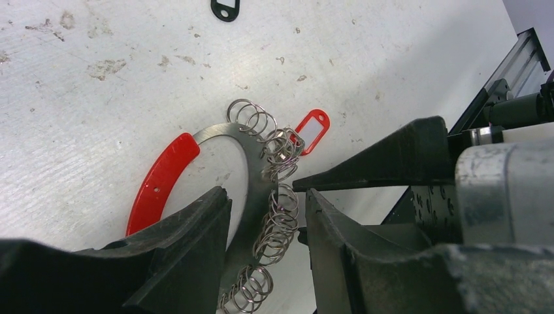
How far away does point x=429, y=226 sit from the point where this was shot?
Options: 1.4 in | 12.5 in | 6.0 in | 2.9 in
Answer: 6.0 in
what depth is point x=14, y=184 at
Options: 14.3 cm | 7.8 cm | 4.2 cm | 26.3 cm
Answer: 14.3 cm
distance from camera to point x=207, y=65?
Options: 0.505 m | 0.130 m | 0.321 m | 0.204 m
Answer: 0.204 m
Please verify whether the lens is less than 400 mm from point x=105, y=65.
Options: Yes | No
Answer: Yes
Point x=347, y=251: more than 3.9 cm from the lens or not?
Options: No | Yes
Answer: Yes
